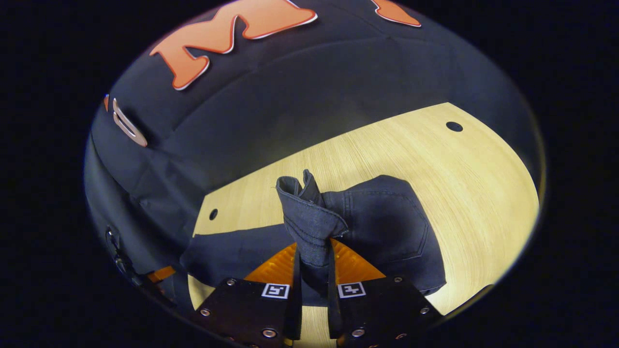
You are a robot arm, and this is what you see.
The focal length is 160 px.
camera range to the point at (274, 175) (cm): 47.0
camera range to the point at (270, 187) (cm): 44.6
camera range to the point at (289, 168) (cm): 46.4
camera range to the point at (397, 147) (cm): 34.6
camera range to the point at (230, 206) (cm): 47.5
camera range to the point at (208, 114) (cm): 29.8
